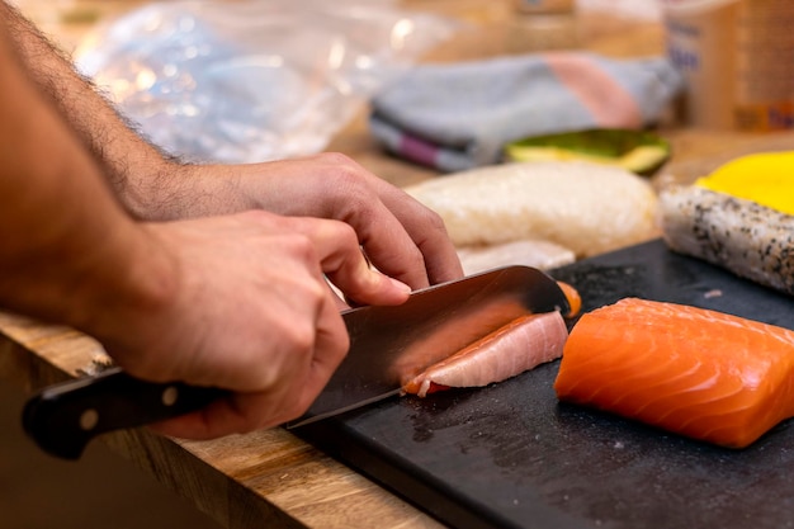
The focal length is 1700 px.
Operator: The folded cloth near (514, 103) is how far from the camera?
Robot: Around 1287 mm
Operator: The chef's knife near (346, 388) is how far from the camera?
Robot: Around 801 mm
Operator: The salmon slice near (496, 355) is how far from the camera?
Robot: Around 824 mm
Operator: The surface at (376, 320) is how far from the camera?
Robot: Around 799 mm
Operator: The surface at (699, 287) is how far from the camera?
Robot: Around 937 mm
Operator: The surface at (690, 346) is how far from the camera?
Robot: Around 786 mm
